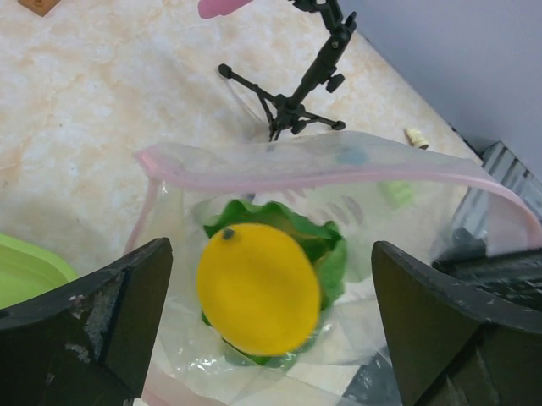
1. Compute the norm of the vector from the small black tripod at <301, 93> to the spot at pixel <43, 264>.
approximately 30.8 cm
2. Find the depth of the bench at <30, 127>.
approximately 40.3 cm
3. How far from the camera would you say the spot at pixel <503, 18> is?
approximately 53.1 cm
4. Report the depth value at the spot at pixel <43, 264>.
approximately 31.1 cm
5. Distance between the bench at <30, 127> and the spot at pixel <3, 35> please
approximately 12.1 cm
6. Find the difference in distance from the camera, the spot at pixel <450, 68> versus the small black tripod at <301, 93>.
approximately 21.6 cm
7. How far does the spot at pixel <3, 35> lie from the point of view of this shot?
approximately 42.1 cm
